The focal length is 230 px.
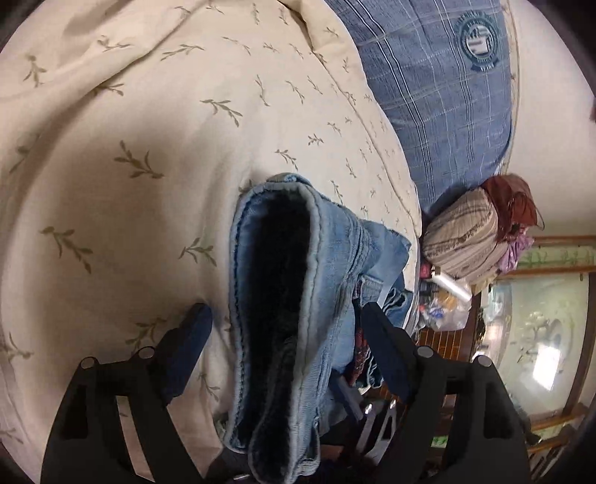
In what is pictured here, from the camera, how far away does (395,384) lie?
66 mm

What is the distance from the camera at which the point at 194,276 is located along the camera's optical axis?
10.4 cm

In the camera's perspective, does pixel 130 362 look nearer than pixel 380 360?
Yes

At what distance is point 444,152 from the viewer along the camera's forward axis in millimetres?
429

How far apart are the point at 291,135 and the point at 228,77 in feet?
0.219

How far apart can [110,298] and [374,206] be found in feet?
0.994

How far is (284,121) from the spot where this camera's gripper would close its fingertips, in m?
0.131

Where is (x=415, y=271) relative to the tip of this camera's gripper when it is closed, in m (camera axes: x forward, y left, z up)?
(0.449, -0.355, -0.039)

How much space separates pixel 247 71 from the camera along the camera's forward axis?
0.416 ft

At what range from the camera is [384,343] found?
3.21 inches

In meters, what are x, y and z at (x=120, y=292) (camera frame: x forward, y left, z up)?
(0.075, 0.071, -0.020)

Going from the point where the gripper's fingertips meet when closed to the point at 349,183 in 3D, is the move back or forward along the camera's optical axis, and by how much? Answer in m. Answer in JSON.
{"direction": "forward", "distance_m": 0.107}

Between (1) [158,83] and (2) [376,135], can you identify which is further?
(2) [376,135]

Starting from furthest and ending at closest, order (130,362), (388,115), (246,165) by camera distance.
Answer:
(388,115)
(246,165)
(130,362)

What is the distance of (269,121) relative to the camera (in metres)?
0.143

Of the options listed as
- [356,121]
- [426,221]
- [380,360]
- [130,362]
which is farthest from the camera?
[426,221]

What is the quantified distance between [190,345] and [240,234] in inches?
2.42

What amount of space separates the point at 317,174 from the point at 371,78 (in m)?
0.289

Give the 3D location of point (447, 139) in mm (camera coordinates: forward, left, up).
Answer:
(393, -360, 243)

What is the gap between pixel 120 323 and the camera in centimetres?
7.3

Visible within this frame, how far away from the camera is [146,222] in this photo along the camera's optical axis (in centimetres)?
8.5

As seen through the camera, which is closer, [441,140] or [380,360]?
[380,360]

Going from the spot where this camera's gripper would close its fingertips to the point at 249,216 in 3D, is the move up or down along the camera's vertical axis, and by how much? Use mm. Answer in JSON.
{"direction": "up", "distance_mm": 50}

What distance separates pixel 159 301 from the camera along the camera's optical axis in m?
0.089

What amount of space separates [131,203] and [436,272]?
2.776 feet

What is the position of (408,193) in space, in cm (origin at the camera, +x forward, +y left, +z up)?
(46.7, -27.1, 11.9)

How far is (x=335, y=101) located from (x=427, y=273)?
68.9cm
